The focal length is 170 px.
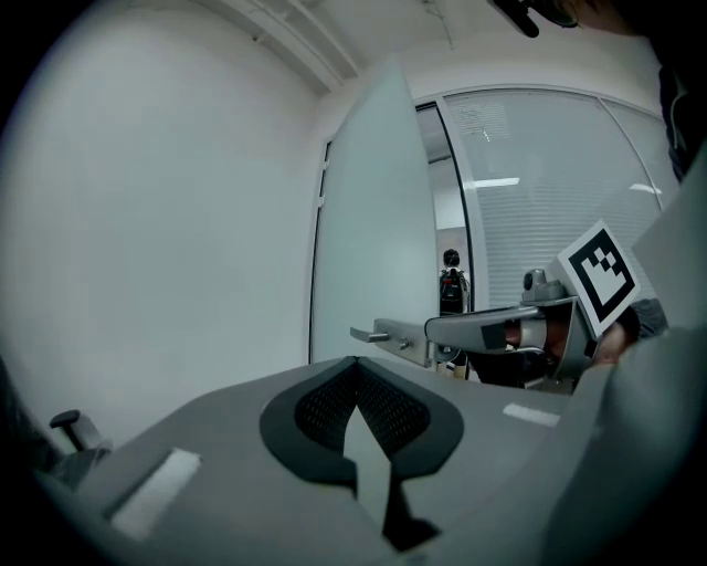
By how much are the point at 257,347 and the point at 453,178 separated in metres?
1.29

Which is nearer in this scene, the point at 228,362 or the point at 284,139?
the point at 228,362

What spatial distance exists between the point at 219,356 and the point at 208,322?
0.18m

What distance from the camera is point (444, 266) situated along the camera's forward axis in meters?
0.64

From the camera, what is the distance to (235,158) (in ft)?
2.22

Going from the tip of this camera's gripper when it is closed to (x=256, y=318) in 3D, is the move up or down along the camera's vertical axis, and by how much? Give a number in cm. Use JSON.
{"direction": "down", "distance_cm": 14.9}

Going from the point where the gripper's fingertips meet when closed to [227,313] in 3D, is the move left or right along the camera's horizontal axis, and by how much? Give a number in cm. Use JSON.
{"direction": "left", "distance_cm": 62.5}

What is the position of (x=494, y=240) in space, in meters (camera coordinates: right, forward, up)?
(0.538, 0.525, 0.157)

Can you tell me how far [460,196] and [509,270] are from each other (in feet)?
1.21

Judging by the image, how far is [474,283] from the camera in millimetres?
547

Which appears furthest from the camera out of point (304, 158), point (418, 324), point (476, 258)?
point (304, 158)

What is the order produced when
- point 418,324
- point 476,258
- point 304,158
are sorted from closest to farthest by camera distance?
1. point 418,324
2. point 476,258
3. point 304,158

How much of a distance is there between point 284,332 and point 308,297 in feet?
0.83

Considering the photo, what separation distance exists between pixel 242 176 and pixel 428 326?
1.08 metres

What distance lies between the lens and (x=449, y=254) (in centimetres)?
63.6

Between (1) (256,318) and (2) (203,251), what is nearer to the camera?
(2) (203,251)

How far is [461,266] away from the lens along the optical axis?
604mm

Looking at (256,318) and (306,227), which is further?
(306,227)

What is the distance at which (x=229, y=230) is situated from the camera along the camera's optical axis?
0.69 m

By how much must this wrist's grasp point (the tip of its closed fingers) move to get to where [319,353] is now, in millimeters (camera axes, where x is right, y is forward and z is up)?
(-212, 808, -368)

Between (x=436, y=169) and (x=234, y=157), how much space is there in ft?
3.48

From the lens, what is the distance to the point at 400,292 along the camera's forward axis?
1.159 feet

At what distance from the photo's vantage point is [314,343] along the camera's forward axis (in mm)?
952

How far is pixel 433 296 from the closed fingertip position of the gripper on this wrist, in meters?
0.21

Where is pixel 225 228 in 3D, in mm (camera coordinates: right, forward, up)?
(-633, 681, 260)

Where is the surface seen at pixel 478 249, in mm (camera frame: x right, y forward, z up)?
(474, 547, 121)

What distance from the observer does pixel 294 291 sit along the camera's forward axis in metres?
0.98
